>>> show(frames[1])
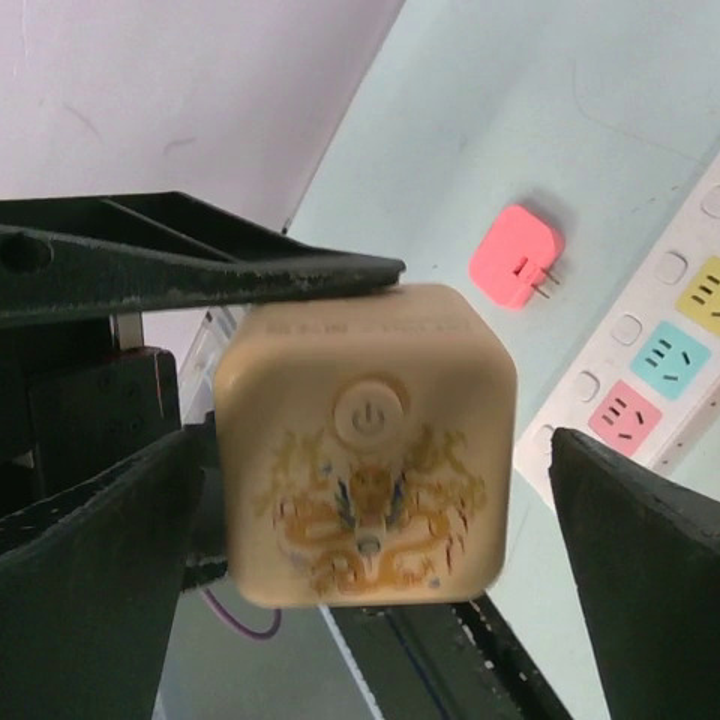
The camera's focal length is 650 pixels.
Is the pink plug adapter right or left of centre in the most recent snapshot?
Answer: Right
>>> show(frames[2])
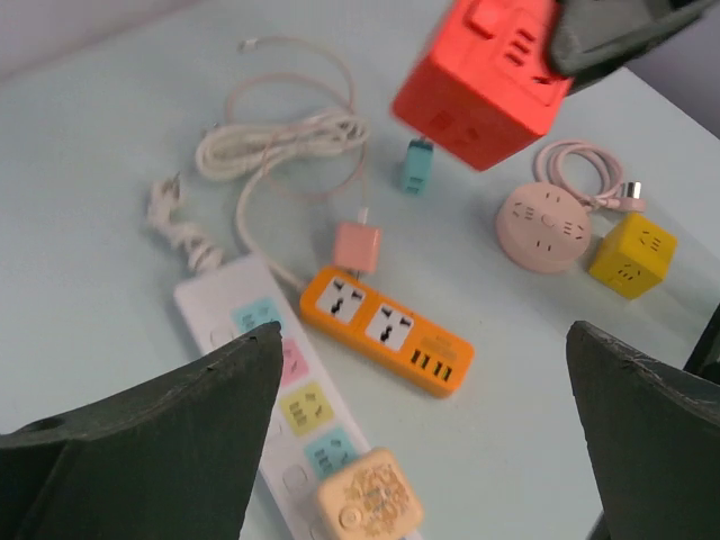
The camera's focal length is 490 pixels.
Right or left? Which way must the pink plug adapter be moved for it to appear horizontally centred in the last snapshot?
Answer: Left
